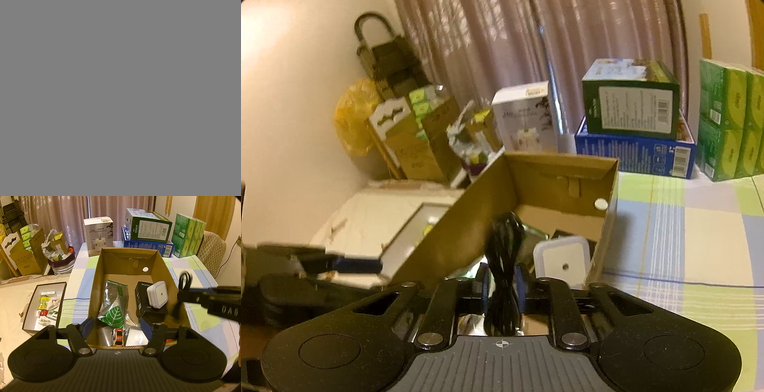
The toy car at pixel <118, 337> lies at roughly 25 centimetres from the camera.
From the toy car at pixel <118, 337> to pixel <44, 216> it is 174 centimetres.
The distance from the camera to pixel <106, 308> is 32 centimetres.
The depth of pixel <123, 251> is 39 centimetres.
Pixel <161, 210> has a depth from the camera of 95 centimetres.
